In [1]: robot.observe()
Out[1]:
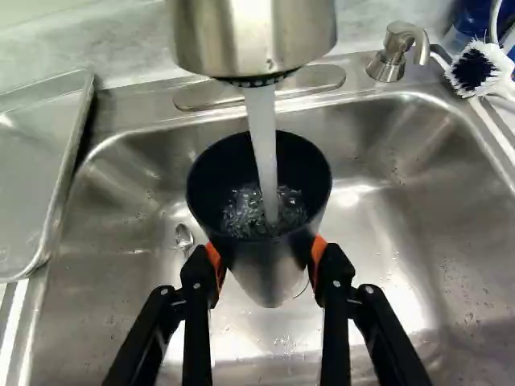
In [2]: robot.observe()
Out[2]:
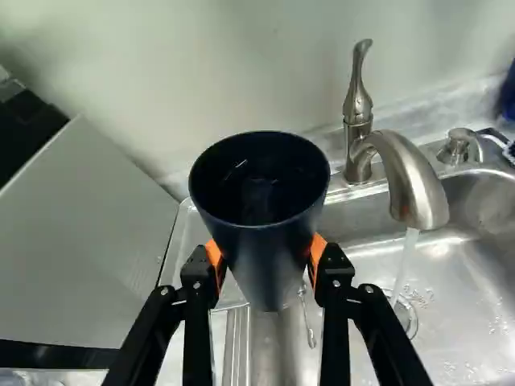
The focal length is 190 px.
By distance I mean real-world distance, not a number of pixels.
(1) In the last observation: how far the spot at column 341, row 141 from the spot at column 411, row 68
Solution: That's roughly 18.4 centimeters.
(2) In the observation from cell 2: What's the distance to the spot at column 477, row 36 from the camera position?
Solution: It's 33.3 centimeters away.
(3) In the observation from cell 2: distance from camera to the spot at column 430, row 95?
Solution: I'd estimate 40.7 centimeters.
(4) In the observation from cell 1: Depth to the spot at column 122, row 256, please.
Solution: Somewhere near 31.1 centimeters.
